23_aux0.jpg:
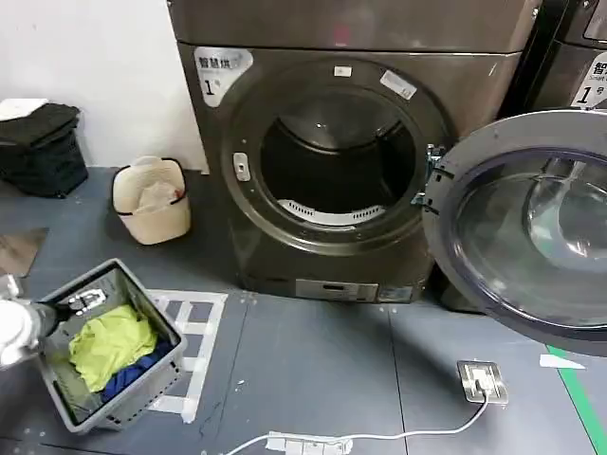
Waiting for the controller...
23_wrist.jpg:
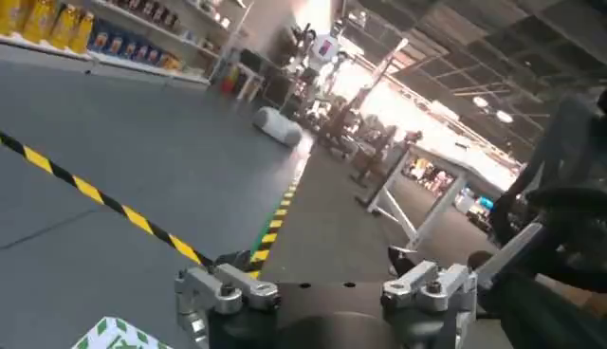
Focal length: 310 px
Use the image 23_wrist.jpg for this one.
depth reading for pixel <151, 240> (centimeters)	92
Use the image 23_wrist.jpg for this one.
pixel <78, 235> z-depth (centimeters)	77
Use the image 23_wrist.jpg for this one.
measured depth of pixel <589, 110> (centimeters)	89
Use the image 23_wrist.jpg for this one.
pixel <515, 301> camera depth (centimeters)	64
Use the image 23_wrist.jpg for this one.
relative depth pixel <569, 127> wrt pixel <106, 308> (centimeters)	22
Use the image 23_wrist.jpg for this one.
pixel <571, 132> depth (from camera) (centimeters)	88
